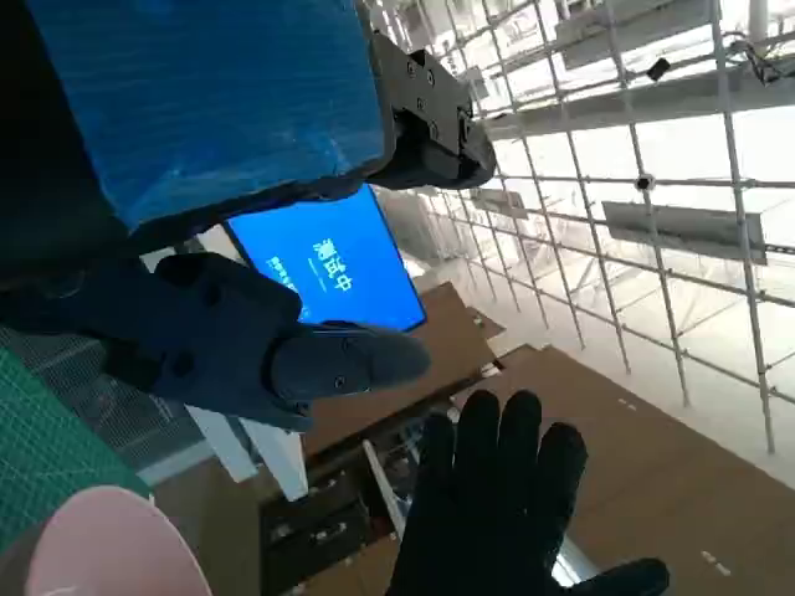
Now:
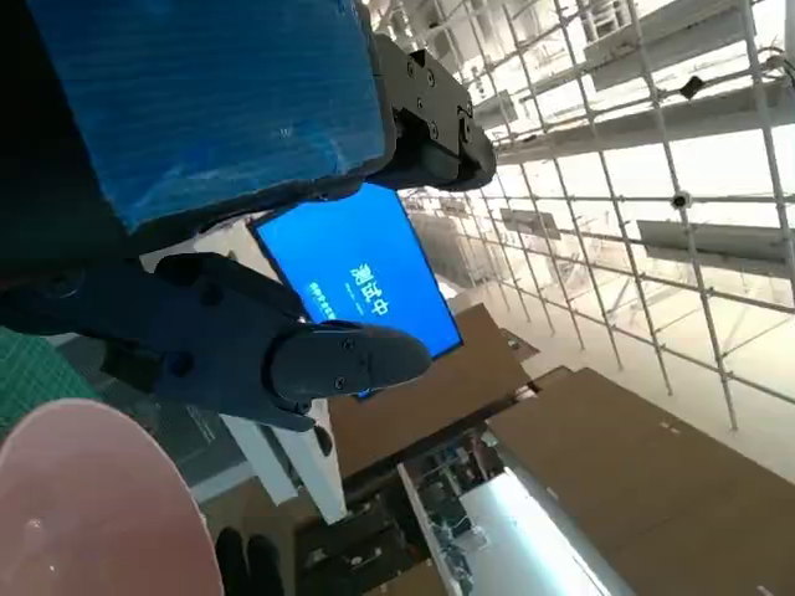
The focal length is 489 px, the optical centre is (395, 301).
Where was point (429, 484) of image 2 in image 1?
[394, 460]
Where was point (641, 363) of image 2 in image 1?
[602, 341]
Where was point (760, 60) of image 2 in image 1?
[725, 44]
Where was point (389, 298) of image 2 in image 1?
[353, 274]
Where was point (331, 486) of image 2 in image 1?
[293, 466]
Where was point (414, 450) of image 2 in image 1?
[379, 427]
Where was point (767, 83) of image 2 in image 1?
[729, 68]
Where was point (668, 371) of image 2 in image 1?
[627, 350]
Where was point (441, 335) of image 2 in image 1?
[406, 314]
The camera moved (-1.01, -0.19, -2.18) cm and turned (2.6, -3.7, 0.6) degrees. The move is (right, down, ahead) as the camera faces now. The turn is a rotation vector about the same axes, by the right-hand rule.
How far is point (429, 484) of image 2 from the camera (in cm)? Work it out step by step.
Match in image 1: (394, 460)
Lens distortion: small
Without the rotation = (394, 460) rotated by (-2.6, 3.7, -0.6) degrees = (428, 485)
Shift in x = 428 - 429 = -1 px, too small to triangulate
Estimated depth ~ 359.8 cm
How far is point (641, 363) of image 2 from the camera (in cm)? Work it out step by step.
Match in image 1: (602, 341)
Lens distortion: small
Without the rotation = (602, 341) rotated by (-2.6, 3.7, -0.6) degrees = (642, 363)
Shift in x = 642 - 641 = 1 px, too small to triangulate
Estimated depth ~ 391.8 cm
